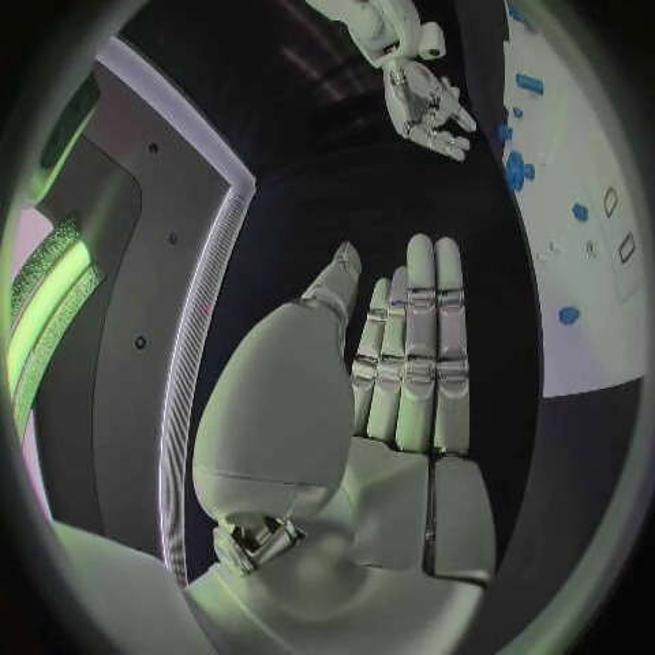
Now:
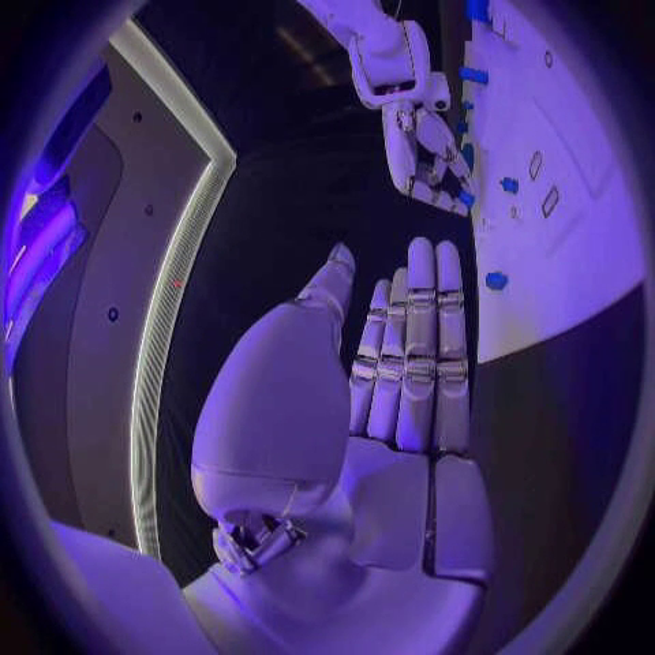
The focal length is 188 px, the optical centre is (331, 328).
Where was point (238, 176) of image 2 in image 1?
[259, 200]
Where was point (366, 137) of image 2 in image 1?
[387, 148]
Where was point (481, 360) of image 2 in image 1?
[547, 395]
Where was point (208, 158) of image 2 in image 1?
[227, 184]
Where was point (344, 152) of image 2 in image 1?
[367, 166]
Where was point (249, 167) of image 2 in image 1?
[269, 190]
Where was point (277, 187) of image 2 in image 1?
[301, 208]
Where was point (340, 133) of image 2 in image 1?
[360, 147]
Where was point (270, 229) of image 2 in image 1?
[297, 253]
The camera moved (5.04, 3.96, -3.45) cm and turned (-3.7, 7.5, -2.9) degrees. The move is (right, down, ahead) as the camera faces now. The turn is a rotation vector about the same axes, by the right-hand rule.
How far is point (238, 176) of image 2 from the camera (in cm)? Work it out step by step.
In image 1: (259, 200)
Lens distortion: too large to triangulate
Depth ~ 134.4 cm
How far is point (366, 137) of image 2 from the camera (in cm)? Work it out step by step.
In image 1: (387, 148)
Lens distortion: too large to triangulate
Depth ~ 95.7 cm
